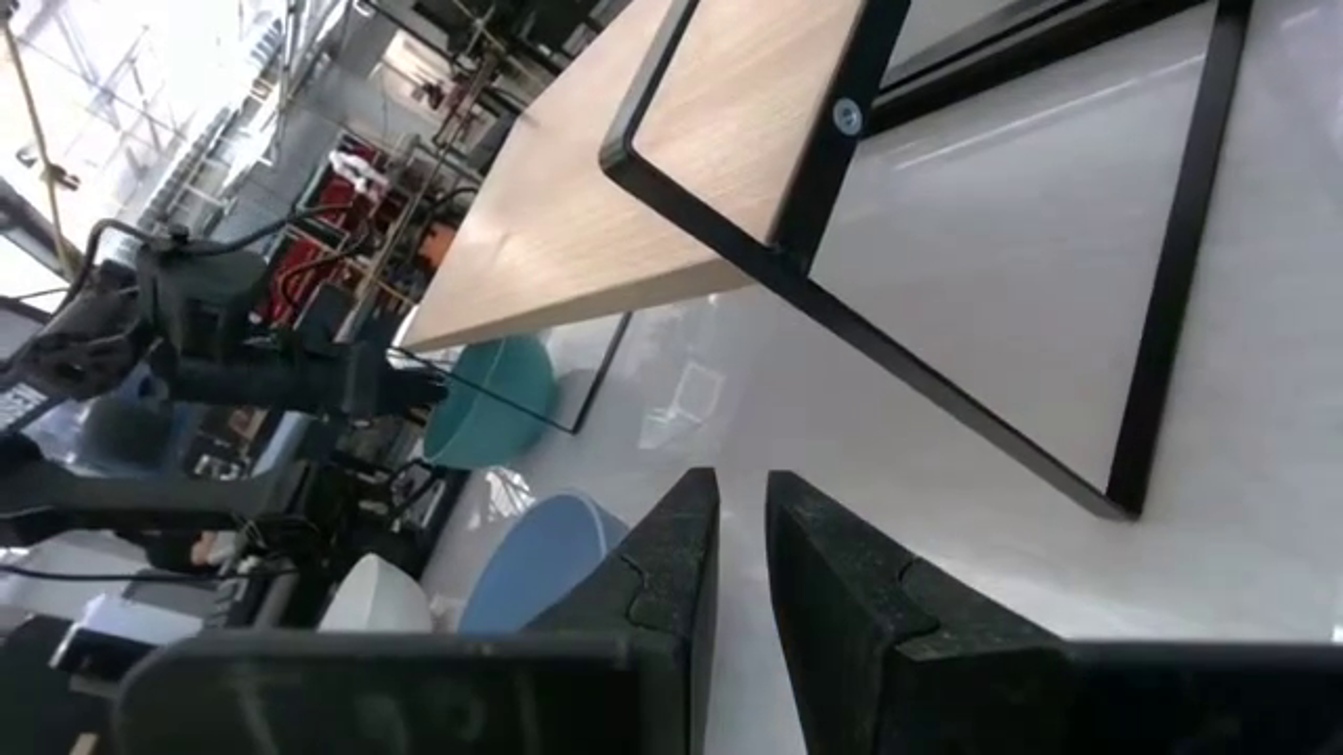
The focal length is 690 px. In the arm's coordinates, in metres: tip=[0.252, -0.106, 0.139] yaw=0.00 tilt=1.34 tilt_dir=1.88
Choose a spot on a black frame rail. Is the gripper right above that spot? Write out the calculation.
Black frame rail: at (777, 259)
Where the gripper would land: (1185, 717)
Gap right in the picture ≈ 0.019 m (as if seen from straight overhead; perspective puts the point's pixel left of the landing spot)
Gap up in the picture ≈ 0.041 m
Picture right, in the arm's axes = (cos(yaw), sin(yaw)) = (cos(0.00), sin(0.00)) = (1.000, 0.000)
Picture up, in the arm's axes = (-sin(yaw), cos(yaw)) = (0.000, 1.000)
Move = gap right * picture right + gap up * picture up = 0.019 * (1.000, 0.000) + 0.041 * (0.000, 1.000) = (0.019, 0.041) m
Target = tip + move = (0.252, -0.106) + (0.019, 0.041) = (0.271, -0.065) m
Length of the move = sqrt(0.019^2 + 0.041^2) = 0.045 m
Lined up (within 0.02 m)? 0.045 >= 0.02, so no
